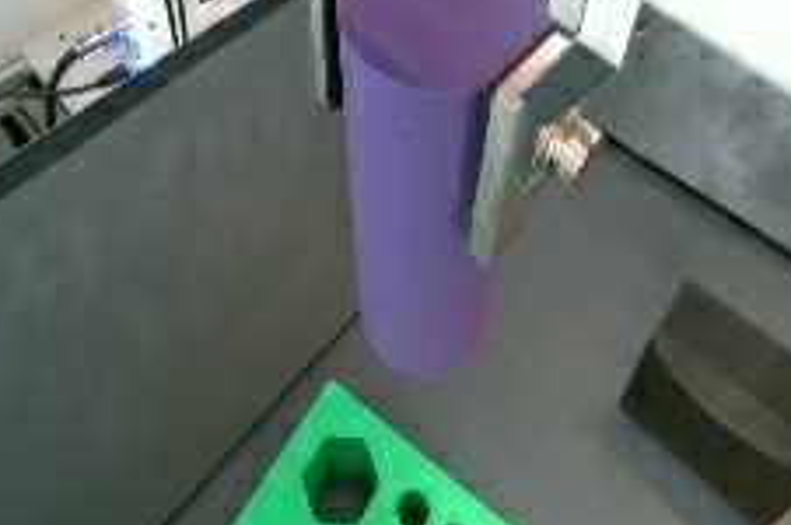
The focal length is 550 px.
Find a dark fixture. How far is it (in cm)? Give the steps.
Pixel: (733, 397)
Edge pixels: (682, 460), (779, 349)
Apparent size = sqrt((779 - 682)**2 + (460 - 349)**2) = 147 px
Real size ~ 11.1 cm
Depth = focal length * real size / apparent size = 550 * 11.1 / 147 = 41.5 cm
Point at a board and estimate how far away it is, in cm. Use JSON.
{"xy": [323, 421], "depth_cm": 39.9}
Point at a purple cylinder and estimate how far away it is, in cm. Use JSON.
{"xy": [418, 159], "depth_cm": 12.8}
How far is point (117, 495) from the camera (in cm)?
39.0
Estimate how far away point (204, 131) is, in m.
0.429
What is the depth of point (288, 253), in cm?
46.5
